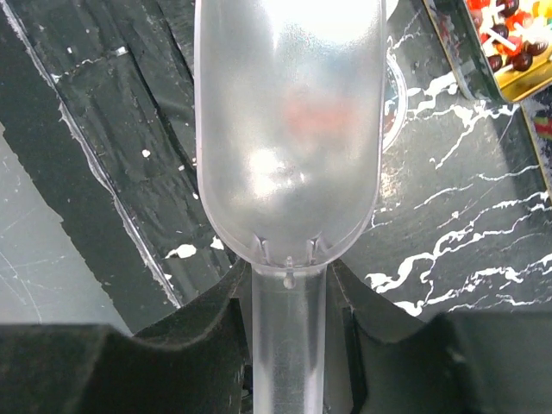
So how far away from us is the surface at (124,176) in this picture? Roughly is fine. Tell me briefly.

316 millimeters from the camera.

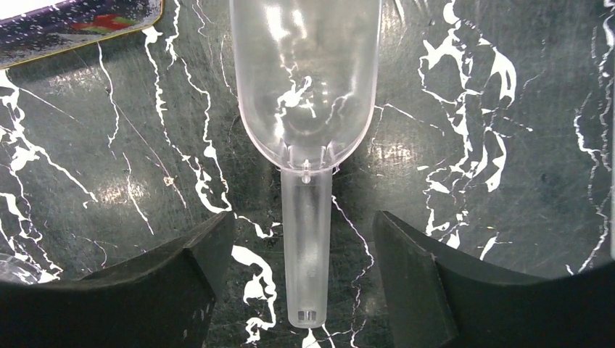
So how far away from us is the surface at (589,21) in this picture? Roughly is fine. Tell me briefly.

162 millimeters from the camera.

